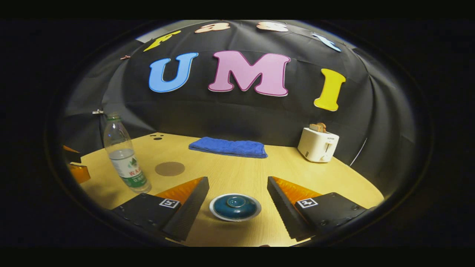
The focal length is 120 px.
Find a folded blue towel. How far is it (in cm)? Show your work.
Position in the image: (228, 147)
Edge pixels: (190, 143), (265, 150)
Span in the image = √((265 - 190)² + (150 - 143)²) = 75 px
True span ≈ 35.7 cm
Depth = focal length × true span / span in the image = 120 × 35.7 / 75 = 57.1 cm
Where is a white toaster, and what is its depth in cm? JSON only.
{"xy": [318, 144], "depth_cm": 43.1}
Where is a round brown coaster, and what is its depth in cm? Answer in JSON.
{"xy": [169, 168], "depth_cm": 33.7}
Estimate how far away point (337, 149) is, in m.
0.572
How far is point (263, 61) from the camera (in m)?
0.472
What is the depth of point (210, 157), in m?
0.474
